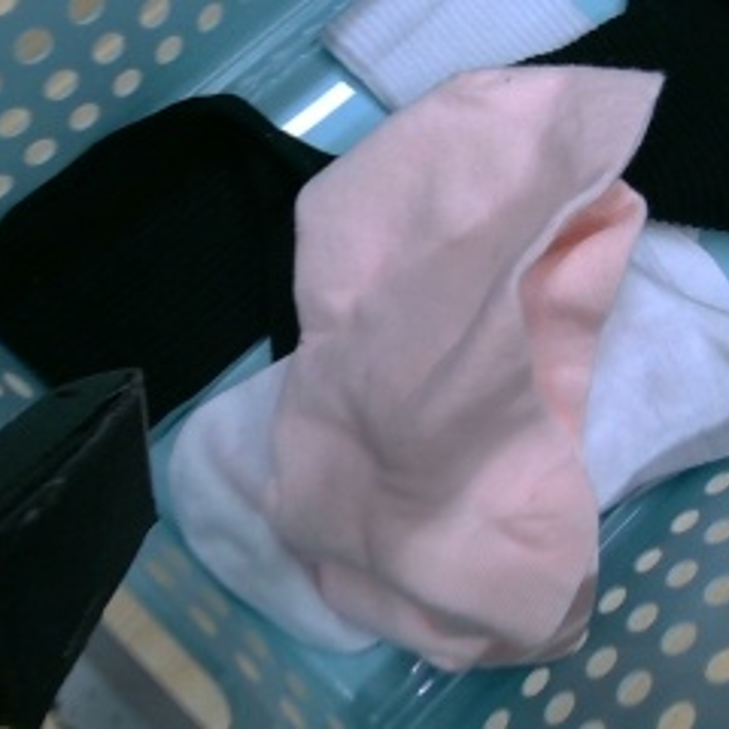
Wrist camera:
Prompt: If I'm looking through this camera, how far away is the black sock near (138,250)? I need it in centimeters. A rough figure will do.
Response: 19 centimeters or so.

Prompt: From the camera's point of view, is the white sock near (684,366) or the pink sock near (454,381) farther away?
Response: The farther one is the white sock.

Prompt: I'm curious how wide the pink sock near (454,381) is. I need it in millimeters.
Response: Probably around 73 millimeters.

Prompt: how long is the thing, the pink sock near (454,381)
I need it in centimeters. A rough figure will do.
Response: Around 14 centimeters long.

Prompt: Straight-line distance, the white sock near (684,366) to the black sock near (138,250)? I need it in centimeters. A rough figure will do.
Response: It's about 15 centimeters.

